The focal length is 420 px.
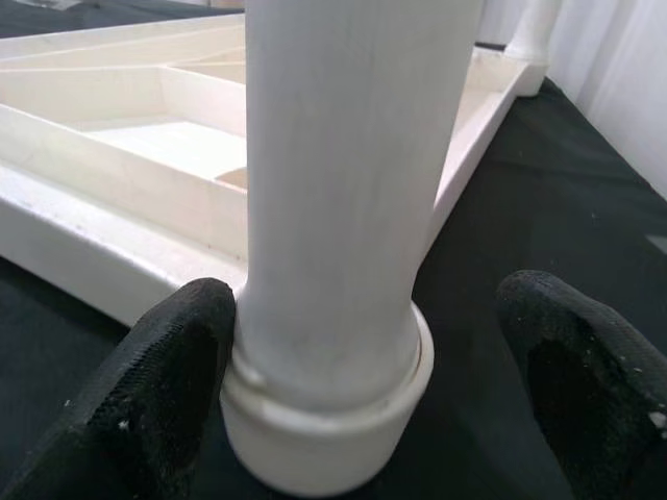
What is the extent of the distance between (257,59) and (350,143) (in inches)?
0.76

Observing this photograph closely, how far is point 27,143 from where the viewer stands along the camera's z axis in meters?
0.159

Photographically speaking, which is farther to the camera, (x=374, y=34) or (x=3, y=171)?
(x=3, y=171)

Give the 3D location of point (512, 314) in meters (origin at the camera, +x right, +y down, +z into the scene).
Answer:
(0.039, 0.015, 0.091)

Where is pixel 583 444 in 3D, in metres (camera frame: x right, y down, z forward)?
(0.041, 0.033, 0.070)

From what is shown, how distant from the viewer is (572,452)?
72 mm

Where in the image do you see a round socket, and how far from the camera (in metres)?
(328, 418), 0.088 metres

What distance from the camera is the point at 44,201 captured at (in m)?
0.134

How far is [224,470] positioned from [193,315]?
0.052 metres

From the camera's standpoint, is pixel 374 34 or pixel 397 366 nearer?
pixel 374 34

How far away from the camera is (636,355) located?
63 millimetres

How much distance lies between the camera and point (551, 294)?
0.261 feet

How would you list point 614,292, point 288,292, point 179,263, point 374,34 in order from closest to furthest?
point 374,34, point 288,292, point 179,263, point 614,292

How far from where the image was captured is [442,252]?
0.712ft

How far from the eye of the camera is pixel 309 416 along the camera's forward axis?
0.089 m

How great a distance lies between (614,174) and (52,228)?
0.381 metres

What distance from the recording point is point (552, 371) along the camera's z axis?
0.078 metres

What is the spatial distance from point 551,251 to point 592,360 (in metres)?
0.183
